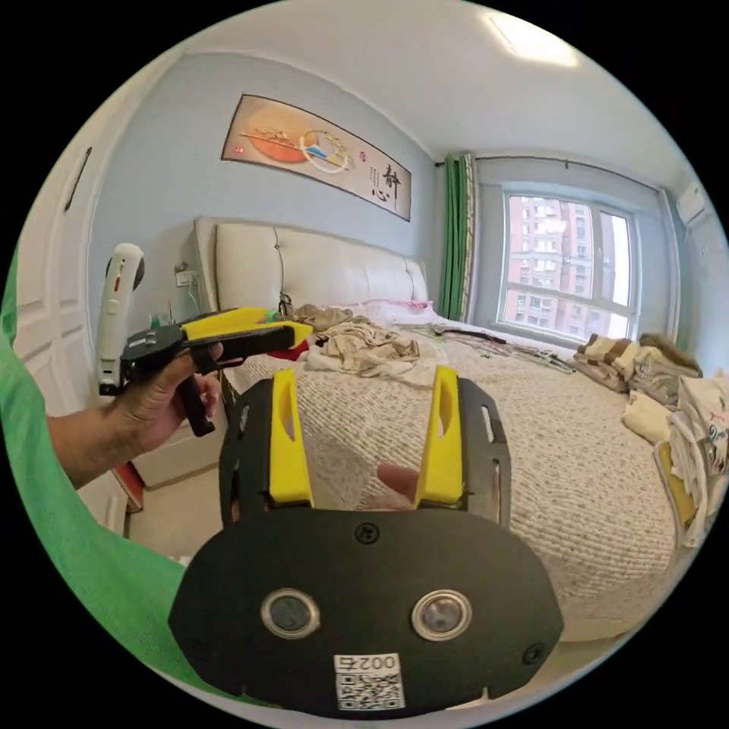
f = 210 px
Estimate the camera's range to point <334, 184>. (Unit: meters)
Maybe 1.48 metres.
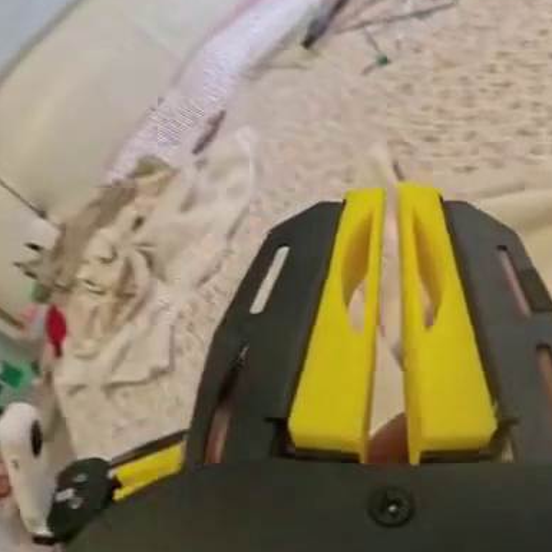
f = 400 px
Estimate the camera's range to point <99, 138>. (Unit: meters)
Maybe 1.43 metres.
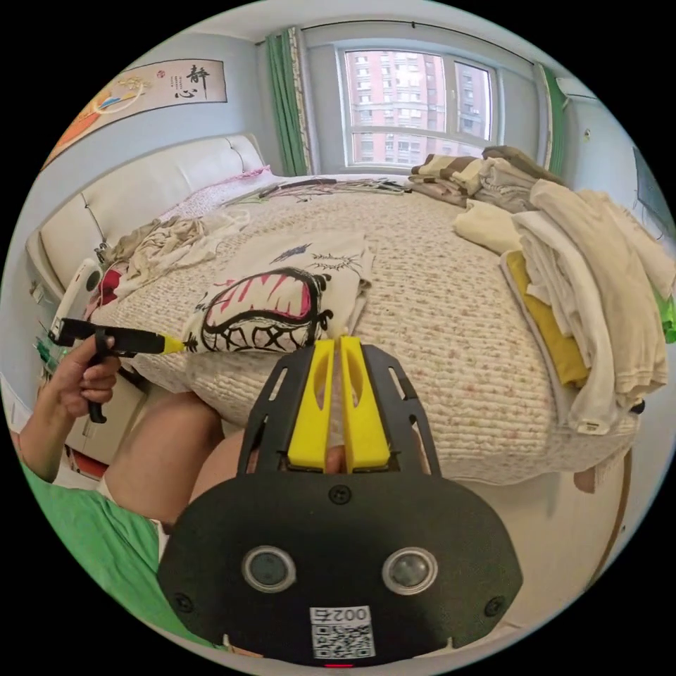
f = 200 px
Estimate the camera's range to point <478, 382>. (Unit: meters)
Maybe 0.22 metres.
